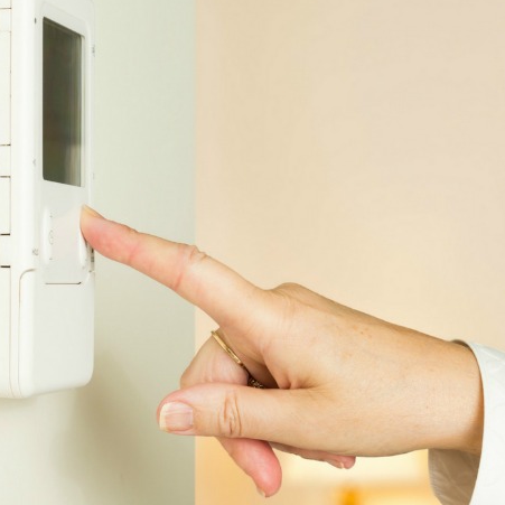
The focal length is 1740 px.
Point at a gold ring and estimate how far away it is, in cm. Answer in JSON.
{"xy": [235, 358], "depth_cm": 55.7}
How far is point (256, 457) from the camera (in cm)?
54.0
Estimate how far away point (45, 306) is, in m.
0.470
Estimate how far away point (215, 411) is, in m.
0.521
